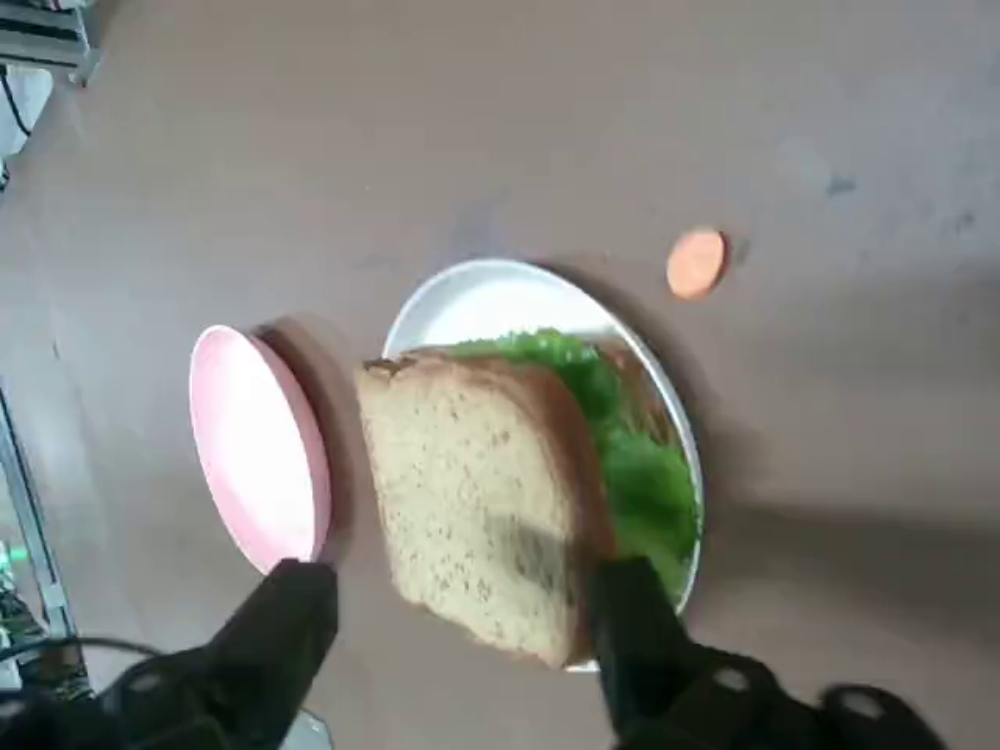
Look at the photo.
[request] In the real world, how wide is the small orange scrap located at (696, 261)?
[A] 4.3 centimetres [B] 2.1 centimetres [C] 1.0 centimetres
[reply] B
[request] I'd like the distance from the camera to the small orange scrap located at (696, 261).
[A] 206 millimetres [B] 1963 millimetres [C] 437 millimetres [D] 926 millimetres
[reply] A
